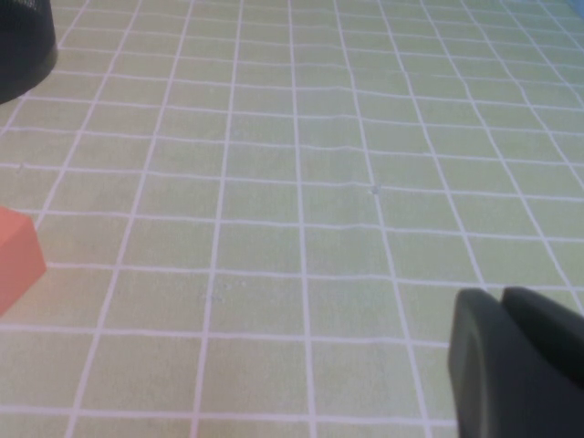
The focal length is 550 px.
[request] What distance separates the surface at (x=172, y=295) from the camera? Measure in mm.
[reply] It's 265 millimeters away.
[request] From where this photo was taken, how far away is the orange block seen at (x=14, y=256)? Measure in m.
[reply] Its depth is about 0.242 meters.
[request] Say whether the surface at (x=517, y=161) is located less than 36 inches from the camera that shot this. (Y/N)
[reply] Y
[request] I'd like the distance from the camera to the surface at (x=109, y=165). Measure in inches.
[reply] Roughly 13.1 inches from the viewpoint.
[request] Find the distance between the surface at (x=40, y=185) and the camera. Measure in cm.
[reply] Its depth is about 31.3 centimeters.
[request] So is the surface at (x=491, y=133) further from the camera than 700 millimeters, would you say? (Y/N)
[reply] N
